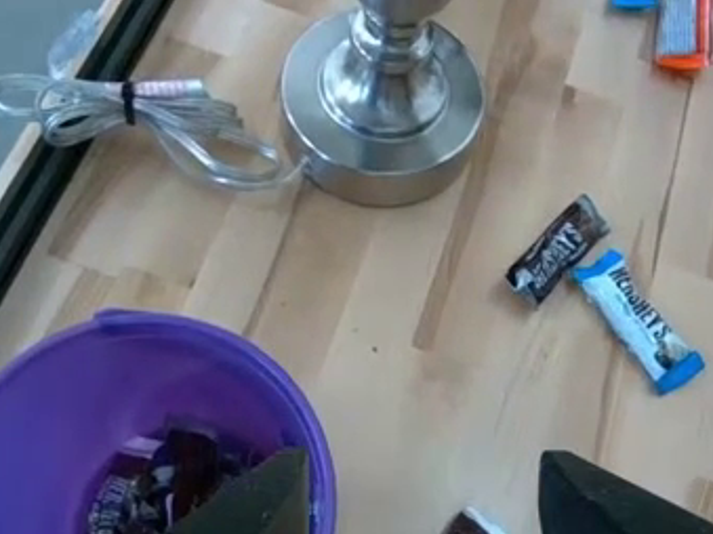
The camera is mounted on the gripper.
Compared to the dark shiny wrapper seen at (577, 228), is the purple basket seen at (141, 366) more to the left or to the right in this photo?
left
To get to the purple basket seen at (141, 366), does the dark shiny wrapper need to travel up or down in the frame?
down
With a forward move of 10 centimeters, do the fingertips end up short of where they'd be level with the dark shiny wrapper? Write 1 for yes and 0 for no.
1
